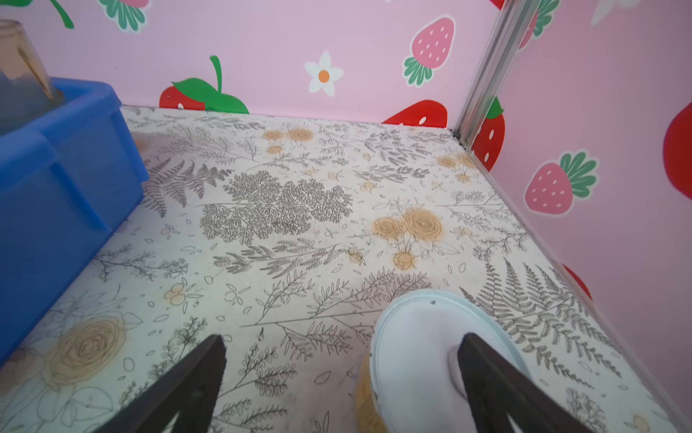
Relative to the gripper, is the white lid near [415, 352] on the left? Return a boolean. -> false
Is the gripper going to be short of the white lid near [415, 352] even after moving 3 cm in the direction it points? Return a boolean. -> false
Where is the white lid near [415, 352] vertically relative to where my hand is pointing, in the wrist camera image? -> down by 2.0 cm
